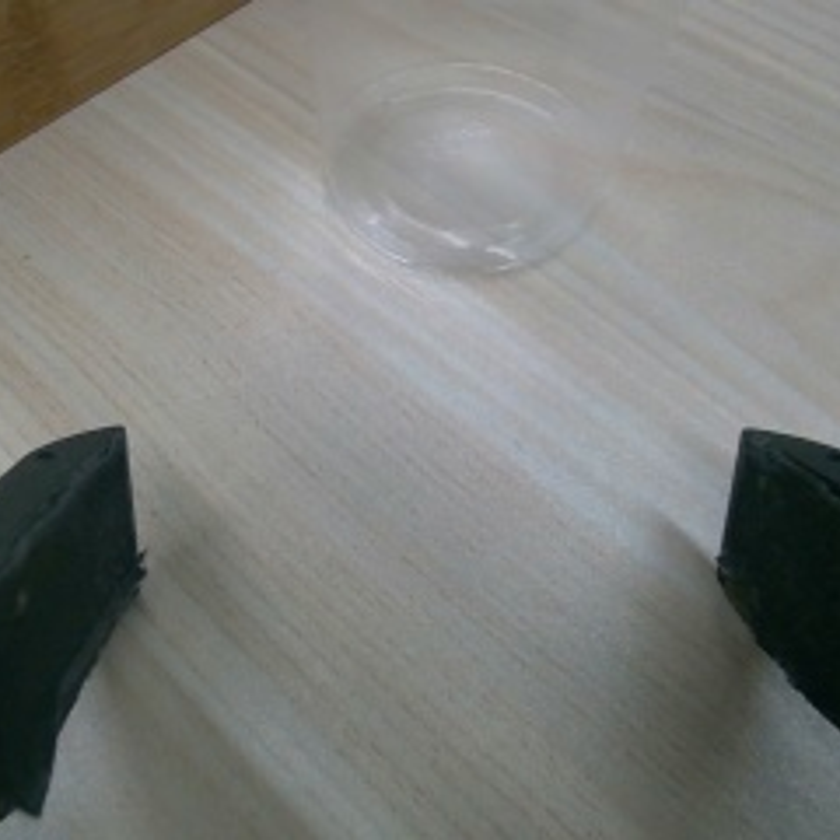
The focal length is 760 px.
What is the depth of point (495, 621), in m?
0.100
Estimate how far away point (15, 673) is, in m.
0.061
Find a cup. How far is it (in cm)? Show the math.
Pixel: (470, 166)
Edges: (323, 136), (628, 136)
Apparent size = 628 − 323 = 305 px
Physical size ≈ 5.8 cm
Depth = focal length × physical size / apparent size = 760 × 5.8 / 305 = 14.5 cm
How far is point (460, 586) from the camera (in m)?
0.102
